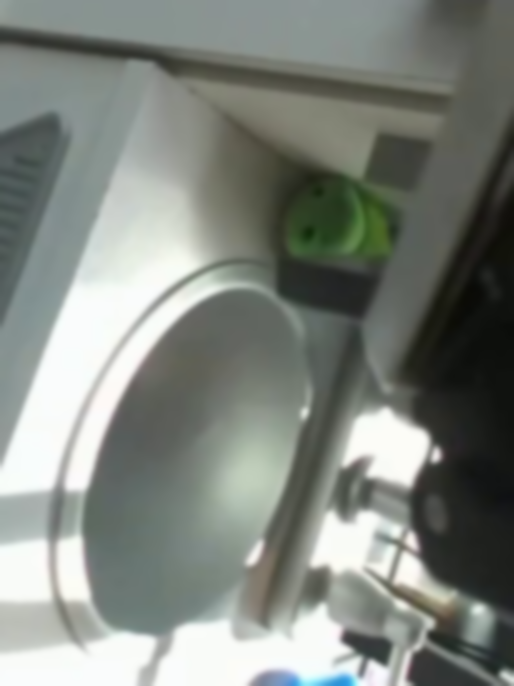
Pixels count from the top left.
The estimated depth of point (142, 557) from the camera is 39 cm.
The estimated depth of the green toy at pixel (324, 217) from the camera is 39 cm.
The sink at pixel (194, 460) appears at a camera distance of 40 cm.
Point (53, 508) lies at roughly 34 cm from the camera.
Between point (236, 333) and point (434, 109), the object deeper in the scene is point (236, 333).
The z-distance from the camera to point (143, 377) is 36 cm.
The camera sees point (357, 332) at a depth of 49 cm.
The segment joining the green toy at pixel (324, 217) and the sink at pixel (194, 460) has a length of 11 cm.
